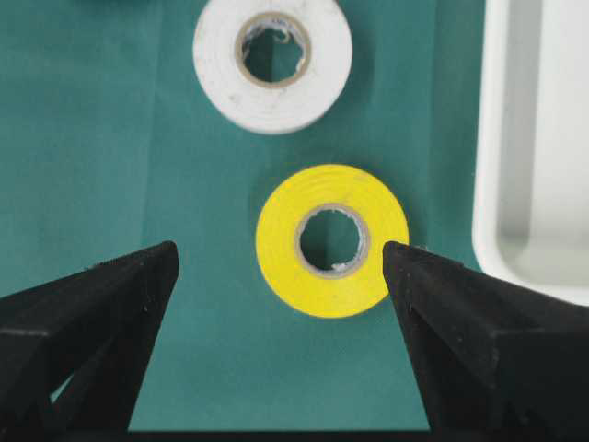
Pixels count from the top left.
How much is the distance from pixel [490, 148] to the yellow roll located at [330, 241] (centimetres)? Around 8.8 centimetres.
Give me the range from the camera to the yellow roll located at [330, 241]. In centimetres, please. The yellow roll located at [330, 241] sits about 29.7 centimetres away.
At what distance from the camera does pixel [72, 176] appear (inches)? Its depth is about 11.4 inches.
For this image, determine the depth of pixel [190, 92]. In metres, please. That's 0.289 metres.
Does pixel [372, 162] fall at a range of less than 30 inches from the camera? Yes.
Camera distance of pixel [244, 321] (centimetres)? Maybe 29.9 centimetres.
